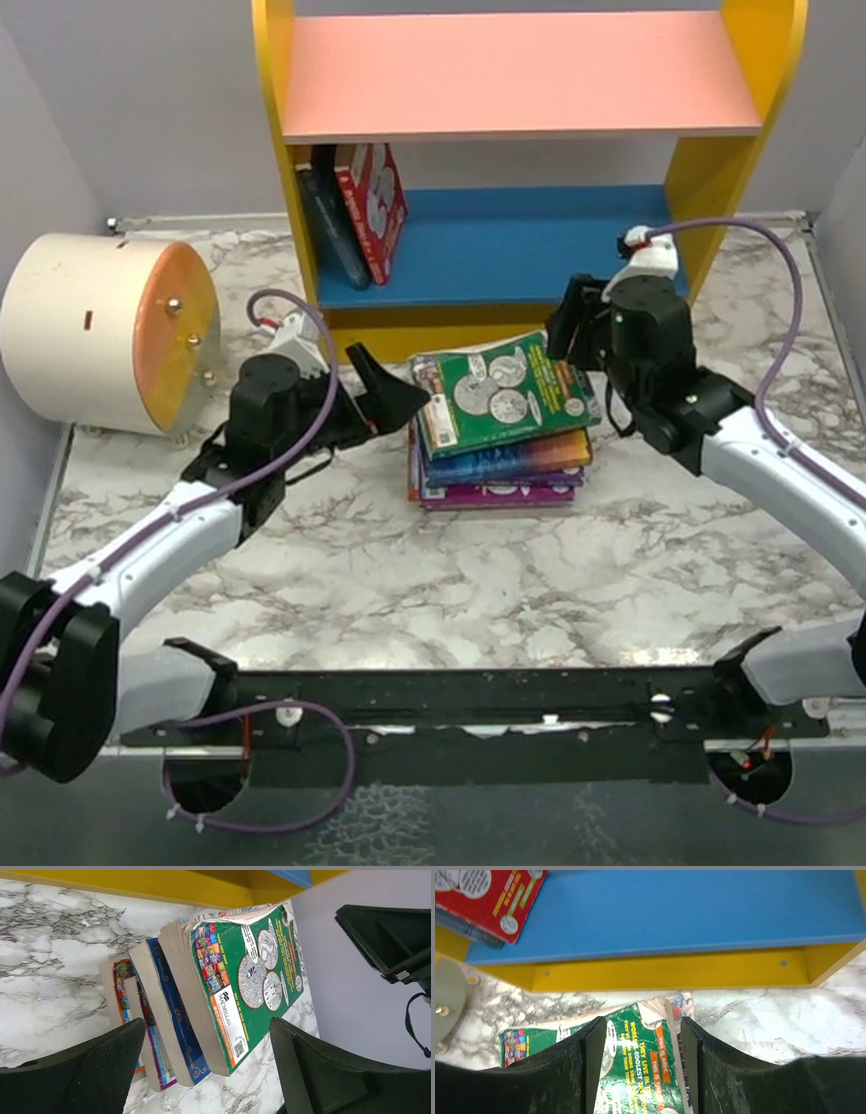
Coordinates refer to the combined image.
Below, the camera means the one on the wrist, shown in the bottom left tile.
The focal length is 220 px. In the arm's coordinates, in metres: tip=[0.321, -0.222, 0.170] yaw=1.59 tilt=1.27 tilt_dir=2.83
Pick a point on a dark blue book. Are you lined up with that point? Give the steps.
Dark blue book: at (175, 1022)
Spot straight below the gripper: (112, 1034)
Gap right in the image ≈ 0.018 m
Gap up in the image ≈ 0.007 m
Image right, in the arm's axes = (cos(yaw), sin(yaw)) = (cos(1.59), sin(1.59)) = (-0.019, 1.000)
Image up, in the arm's axes = (-sin(yaw), cos(yaw)) = (-1.000, -0.019)
Move = gap right · image right + gap up · image up = 0.018 · (-0.019, 1.000) + 0.007 · (-1.000, -0.019) = (-0.007, 0.018) m
Target = tip + move = (0.321, -0.222) + (-0.007, 0.018) = (0.314, -0.204) m
Length of the move = √((-0.007)² + 0.018²) = 0.019 m
Lined up (within 0.02 m)? 0.019 < 0.02, so yes
